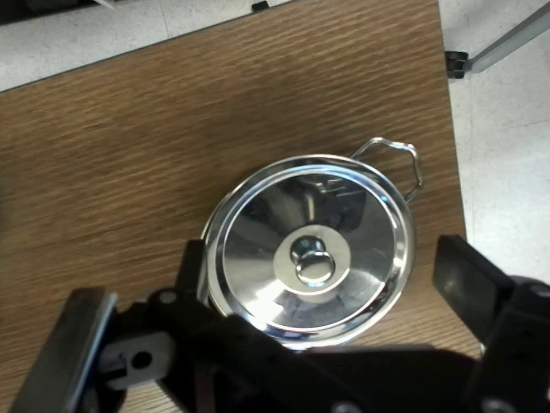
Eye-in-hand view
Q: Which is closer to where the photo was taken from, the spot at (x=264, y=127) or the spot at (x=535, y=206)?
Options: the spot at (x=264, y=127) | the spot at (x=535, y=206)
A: the spot at (x=264, y=127)
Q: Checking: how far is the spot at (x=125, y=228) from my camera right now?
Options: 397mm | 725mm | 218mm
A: 218mm
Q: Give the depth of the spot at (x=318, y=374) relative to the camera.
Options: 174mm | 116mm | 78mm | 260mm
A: 78mm
